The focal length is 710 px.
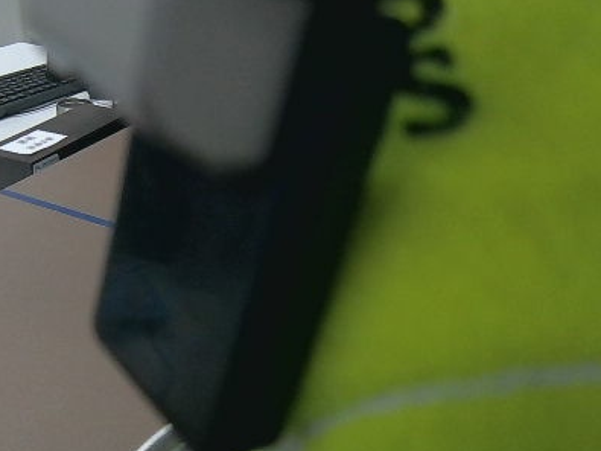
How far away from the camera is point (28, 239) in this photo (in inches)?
23.86

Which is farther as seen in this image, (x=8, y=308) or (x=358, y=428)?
(x=8, y=308)

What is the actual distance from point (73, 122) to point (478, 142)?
0.982 metres

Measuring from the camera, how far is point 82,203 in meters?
0.676

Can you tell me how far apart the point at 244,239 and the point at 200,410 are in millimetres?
15

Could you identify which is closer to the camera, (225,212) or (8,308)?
(225,212)

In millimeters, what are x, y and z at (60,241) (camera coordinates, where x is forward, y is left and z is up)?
(608, 210, -14)

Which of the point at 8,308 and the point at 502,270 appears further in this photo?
the point at 8,308

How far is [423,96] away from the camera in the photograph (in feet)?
0.191

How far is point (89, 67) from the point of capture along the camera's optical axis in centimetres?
5.6

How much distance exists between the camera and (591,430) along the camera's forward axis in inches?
2.45

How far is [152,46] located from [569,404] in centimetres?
4.4

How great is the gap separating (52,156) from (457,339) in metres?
0.887

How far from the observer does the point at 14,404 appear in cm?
42.8

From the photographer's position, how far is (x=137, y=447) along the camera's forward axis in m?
0.407

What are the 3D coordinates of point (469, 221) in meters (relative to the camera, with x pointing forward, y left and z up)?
(0.057, -0.013, 0.000)

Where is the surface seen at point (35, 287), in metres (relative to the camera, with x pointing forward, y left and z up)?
(0.543, 0.207, -0.048)

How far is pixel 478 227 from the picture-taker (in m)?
0.057

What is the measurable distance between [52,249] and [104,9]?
58.0cm

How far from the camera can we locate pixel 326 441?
6.1 centimetres
